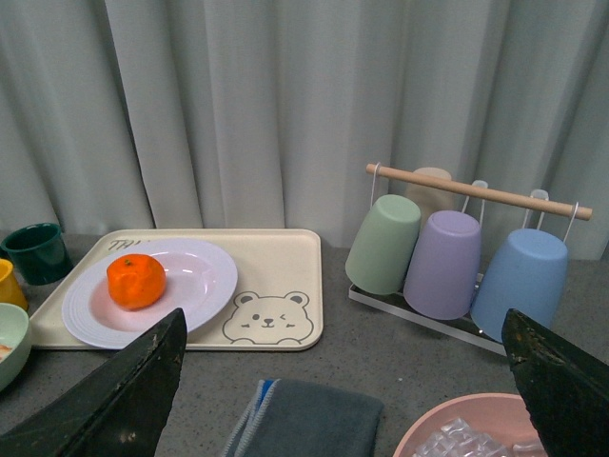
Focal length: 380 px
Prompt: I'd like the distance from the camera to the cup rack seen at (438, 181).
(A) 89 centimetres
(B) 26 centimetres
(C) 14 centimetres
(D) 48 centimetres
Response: D

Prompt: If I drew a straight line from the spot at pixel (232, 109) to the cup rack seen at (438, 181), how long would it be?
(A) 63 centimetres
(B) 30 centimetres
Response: B

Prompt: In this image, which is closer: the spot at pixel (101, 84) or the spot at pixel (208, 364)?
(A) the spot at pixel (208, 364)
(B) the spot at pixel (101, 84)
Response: A

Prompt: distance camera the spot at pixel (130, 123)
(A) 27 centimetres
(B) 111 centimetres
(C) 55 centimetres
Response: C

